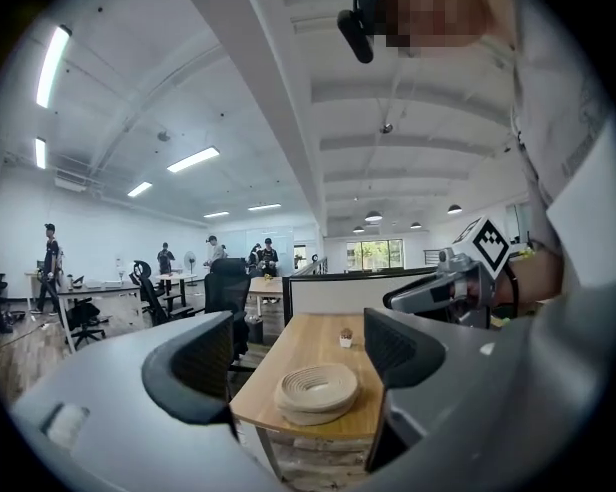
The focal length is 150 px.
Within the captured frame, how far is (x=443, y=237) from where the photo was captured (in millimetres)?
5517

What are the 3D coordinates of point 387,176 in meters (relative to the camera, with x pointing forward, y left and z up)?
(4.565, -2.751, 2.373)

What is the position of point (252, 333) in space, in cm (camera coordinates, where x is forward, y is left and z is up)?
(180.7, 74.0, -119.2)

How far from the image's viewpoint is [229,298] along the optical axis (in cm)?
134.5

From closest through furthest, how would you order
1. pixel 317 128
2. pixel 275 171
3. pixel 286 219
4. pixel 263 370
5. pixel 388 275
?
1. pixel 263 370
2. pixel 388 275
3. pixel 317 128
4. pixel 275 171
5. pixel 286 219

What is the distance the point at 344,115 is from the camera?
2.439 meters

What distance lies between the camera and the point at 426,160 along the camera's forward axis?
3.701 m

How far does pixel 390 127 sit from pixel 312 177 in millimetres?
1430

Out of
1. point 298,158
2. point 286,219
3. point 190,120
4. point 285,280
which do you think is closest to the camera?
point 285,280

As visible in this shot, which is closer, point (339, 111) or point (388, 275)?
point (388, 275)

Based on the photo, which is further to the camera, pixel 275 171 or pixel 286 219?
pixel 286 219

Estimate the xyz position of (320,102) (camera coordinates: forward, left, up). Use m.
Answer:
(1.920, -0.230, 2.398)

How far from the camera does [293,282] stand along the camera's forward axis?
1084 millimetres

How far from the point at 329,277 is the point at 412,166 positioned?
5413mm

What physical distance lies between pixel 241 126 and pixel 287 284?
328.1 cm

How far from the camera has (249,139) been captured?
2.866 m

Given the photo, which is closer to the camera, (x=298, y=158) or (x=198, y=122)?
(x=298, y=158)

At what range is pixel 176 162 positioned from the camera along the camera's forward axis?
1.980 meters

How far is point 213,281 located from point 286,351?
4.011 ft

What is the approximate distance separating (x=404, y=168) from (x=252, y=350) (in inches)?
244.83

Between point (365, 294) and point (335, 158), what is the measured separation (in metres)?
4.124

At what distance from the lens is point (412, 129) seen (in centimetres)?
266.3

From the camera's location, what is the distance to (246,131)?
260.5cm
